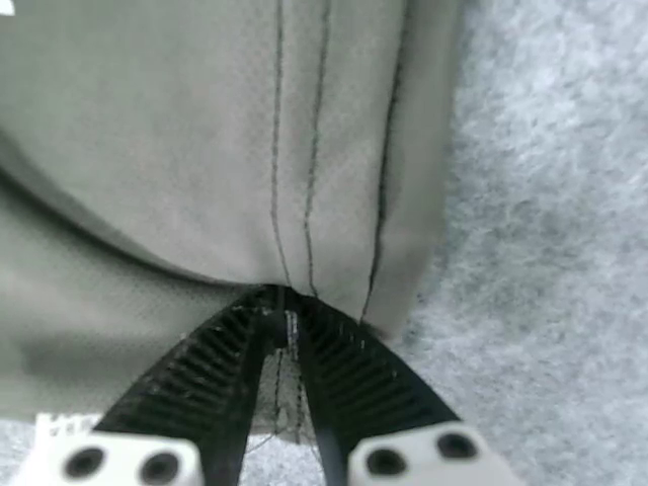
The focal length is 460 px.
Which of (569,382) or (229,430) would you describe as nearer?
(229,430)

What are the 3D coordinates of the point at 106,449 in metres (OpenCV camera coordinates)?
(-0.034, 0.034, 0.074)

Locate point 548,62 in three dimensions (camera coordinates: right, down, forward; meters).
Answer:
(0.042, -0.031, 0.083)

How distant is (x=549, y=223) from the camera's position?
4.00 inches

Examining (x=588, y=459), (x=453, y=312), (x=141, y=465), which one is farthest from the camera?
(x=588, y=459)

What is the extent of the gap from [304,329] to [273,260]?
19 millimetres

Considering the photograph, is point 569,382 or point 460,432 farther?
point 569,382

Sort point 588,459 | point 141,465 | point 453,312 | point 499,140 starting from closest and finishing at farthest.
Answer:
point 141,465 < point 499,140 < point 453,312 < point 588,459

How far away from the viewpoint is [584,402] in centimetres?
13.4

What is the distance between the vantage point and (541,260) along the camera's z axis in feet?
0.352

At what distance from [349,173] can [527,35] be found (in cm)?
4.2

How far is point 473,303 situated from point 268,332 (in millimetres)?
52

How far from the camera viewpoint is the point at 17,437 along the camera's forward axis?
17.7 cm

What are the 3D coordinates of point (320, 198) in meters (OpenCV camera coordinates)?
(0.001, -0.009, 0.105)

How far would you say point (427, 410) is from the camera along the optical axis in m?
0.087

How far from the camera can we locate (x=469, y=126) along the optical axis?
91 millimetres

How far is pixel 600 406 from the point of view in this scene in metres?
0.134

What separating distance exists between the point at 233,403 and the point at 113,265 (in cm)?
5.8

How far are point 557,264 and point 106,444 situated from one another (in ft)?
0.326

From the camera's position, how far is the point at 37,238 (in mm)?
120

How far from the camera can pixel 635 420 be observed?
5.37 inches

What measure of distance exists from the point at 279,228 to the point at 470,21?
0.193ft

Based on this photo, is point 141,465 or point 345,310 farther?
point 345,310
